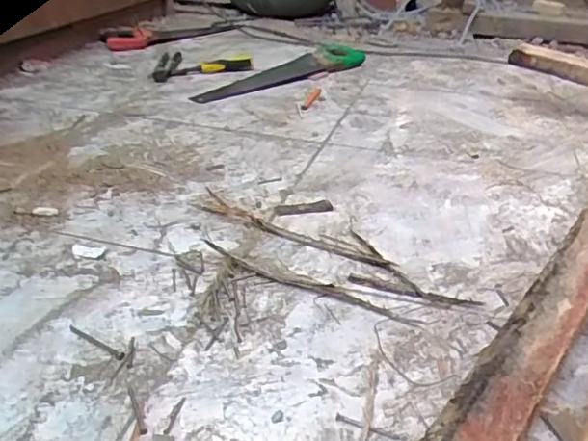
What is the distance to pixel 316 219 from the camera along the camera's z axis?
73.0 centimetres

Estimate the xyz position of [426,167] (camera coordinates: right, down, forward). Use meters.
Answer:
(0.202, -0.081, 0.895)

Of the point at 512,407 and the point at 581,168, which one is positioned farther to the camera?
the point at 581,168

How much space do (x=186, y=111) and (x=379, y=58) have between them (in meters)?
0.621

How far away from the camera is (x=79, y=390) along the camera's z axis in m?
0.468

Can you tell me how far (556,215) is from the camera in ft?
2.541

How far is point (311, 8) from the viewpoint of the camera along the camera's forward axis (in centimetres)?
160.9

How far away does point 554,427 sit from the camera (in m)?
0.460

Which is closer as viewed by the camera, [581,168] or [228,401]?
[228,401]

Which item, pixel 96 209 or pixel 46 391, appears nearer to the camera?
pixel 46 391

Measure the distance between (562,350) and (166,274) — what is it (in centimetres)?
37.8

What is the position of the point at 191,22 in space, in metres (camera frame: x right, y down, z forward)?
(-0.250, -0.482, 1.431)

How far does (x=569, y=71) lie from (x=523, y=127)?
15.1cm

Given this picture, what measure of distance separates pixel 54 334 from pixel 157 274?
0.120m

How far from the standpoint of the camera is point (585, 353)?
1.747 ft

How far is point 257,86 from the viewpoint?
1161 millimetres

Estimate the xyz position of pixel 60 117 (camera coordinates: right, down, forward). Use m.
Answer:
(-0.367, -0.161, 0.924)

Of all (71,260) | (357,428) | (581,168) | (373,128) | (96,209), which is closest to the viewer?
(357,428)

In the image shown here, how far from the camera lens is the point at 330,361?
51.0cm

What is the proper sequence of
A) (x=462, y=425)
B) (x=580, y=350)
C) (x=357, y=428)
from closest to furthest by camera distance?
(x=462, y=425)
(x=357, y=428)
(x=580, y=350)

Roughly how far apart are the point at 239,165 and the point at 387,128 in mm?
318

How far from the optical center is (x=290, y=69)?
128.5 cm

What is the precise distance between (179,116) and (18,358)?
0.564 m
